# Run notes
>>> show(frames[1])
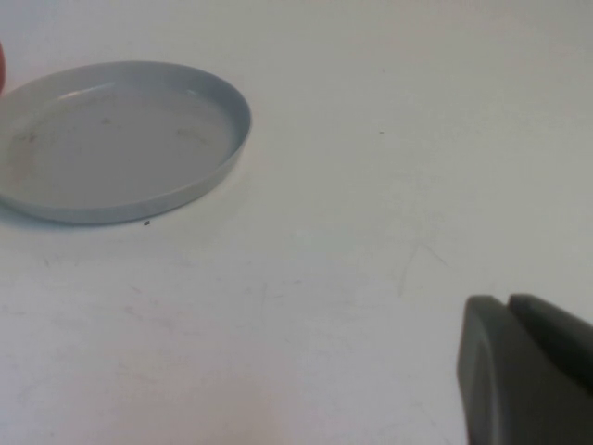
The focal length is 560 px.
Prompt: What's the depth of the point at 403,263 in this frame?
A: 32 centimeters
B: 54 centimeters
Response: A

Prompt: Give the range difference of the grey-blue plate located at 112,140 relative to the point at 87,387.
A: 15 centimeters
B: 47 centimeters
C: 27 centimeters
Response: A

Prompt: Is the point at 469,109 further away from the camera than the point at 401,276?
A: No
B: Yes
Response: B

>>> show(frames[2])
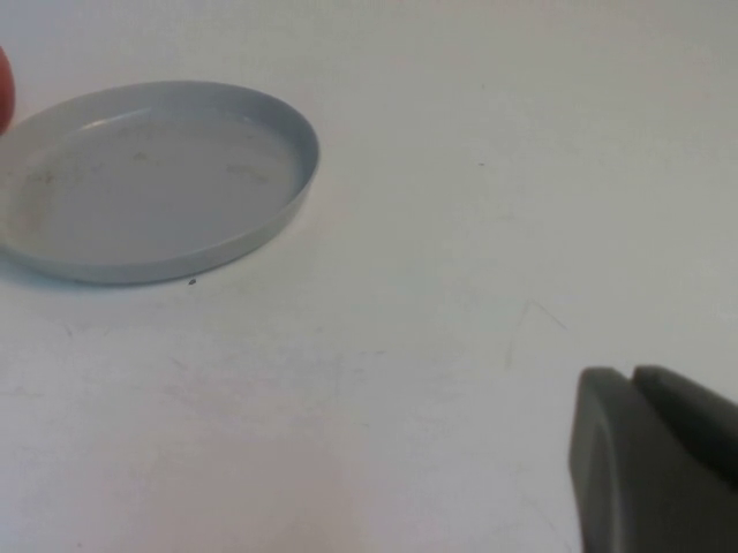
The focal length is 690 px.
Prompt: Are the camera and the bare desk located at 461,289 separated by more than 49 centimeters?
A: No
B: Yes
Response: A

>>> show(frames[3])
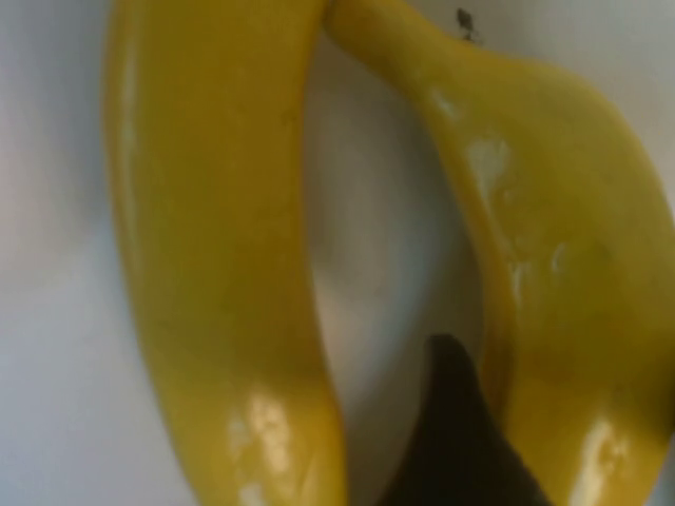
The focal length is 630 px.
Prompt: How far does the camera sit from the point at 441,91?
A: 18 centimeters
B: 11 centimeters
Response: B

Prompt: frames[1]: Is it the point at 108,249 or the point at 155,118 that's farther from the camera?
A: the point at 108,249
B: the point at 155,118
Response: B

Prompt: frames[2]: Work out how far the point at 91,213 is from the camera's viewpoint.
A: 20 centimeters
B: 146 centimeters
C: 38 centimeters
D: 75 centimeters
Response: C

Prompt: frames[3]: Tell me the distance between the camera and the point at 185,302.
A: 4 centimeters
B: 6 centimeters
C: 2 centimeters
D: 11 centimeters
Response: D

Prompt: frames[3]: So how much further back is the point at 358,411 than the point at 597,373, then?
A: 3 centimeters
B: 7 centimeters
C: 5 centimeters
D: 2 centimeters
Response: A

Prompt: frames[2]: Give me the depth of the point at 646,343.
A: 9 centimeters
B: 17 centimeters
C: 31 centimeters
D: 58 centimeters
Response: C

